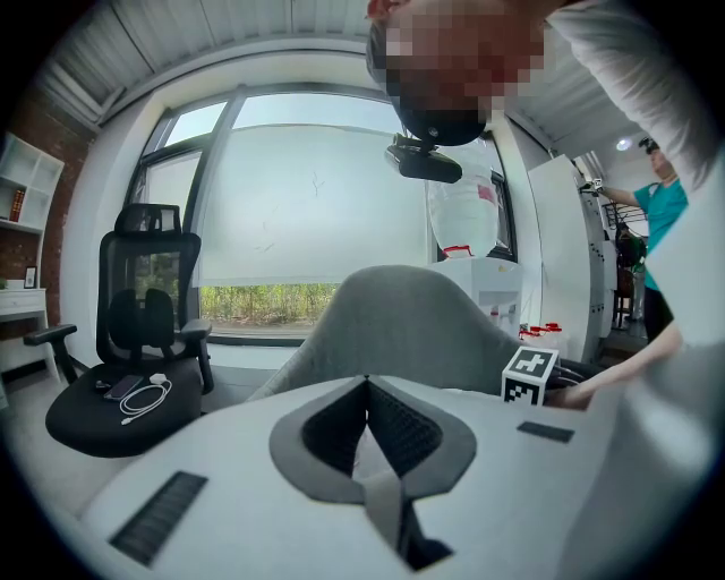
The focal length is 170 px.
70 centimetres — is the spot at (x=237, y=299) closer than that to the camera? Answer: Nope
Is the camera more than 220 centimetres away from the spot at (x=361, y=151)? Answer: Nope
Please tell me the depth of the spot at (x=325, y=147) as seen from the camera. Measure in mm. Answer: Around 1006 millimetres.
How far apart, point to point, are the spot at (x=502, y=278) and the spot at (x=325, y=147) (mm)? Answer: I'd say 1341 millimetres.
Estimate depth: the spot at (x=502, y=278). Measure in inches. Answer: Depth: 18.1 inches.
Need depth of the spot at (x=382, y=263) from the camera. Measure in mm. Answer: Roughly 1101 millimetres from the viewpoint.
